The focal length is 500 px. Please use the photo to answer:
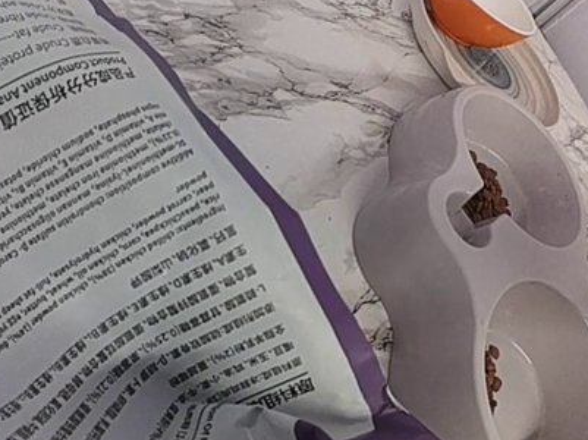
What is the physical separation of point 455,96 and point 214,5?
0.175 meters

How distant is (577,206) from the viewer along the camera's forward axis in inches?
13.12

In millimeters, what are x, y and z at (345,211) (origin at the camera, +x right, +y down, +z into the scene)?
(30, -5, 286)

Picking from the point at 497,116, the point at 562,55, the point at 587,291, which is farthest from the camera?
the point at 562,55

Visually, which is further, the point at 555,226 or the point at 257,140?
the point at 555,226

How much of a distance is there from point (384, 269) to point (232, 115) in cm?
12.3

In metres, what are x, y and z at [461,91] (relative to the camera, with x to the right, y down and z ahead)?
(0.111, -0.088, 0.315)

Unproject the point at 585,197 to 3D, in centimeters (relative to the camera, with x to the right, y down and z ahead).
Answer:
(29.8, -3.0, 44.8)

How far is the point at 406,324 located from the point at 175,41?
217 millimetres

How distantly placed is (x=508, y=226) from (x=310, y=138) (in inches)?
5.10

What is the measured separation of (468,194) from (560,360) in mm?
130

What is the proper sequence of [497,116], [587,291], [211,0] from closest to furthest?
[587,291] < [211,0] < [497,116]

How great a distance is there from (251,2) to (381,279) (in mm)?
223

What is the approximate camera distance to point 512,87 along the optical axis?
45.2 centimetres

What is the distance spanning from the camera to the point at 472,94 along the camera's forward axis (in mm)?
320

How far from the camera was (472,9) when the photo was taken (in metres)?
0.370

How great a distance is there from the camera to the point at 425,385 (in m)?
0.232

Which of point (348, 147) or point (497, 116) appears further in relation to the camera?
point (497, 116)

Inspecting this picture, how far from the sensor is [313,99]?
1.050ft

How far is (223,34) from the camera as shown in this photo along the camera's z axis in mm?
312

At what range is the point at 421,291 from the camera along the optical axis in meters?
0.247

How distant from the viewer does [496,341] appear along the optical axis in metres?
0.288

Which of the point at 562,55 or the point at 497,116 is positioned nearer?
the point at 497,116
